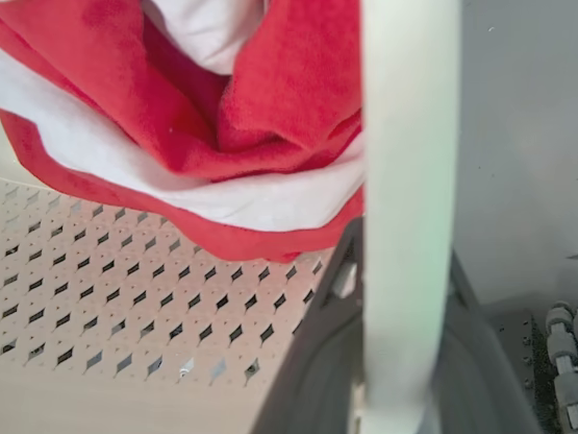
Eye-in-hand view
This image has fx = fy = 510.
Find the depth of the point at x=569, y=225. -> In this image, the depth of the point at x=569, y=225 is roughly 40.9 centimeters.
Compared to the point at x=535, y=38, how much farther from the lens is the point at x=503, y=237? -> Depth-wise, the point at x=503, y=237 exceeds the point at x=535, y=38 by 7.6 centimeters.
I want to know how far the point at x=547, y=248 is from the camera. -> The point at x=547, y=248 has a depth from the camera of 42.6 centimeters.
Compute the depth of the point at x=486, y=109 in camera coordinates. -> From where the picture was taken, the point at x=486, y=109 is about 40.2 centimeters away.
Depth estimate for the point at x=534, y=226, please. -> Seen from the camera, the point at x=534, y=226 lies at a depth of 42.3 centimeters.
